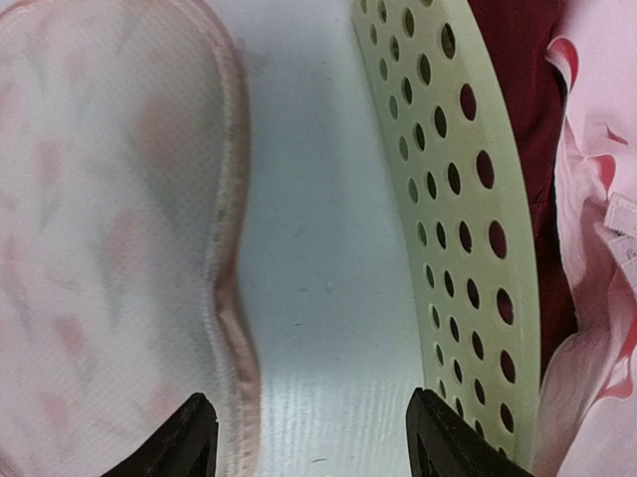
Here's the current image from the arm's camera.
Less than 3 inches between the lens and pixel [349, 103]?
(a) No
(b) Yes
a
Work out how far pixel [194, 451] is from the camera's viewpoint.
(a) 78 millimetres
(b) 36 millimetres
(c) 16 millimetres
a
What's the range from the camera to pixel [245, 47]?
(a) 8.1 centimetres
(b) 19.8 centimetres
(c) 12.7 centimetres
c
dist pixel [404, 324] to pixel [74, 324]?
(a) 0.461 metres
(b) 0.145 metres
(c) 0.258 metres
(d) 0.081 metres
b
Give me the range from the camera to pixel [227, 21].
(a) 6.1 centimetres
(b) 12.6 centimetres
b
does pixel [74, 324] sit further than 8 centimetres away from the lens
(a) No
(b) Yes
b
